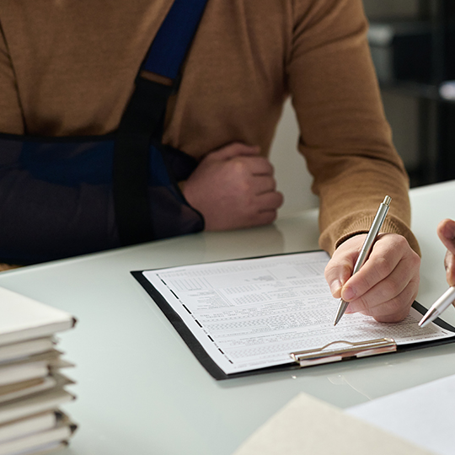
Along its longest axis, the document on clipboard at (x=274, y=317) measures 27.9 centimeters.
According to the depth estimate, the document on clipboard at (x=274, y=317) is 91.9 centimeters from the camera.
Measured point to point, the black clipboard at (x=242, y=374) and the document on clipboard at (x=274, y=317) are 9.7 centimeters apart.
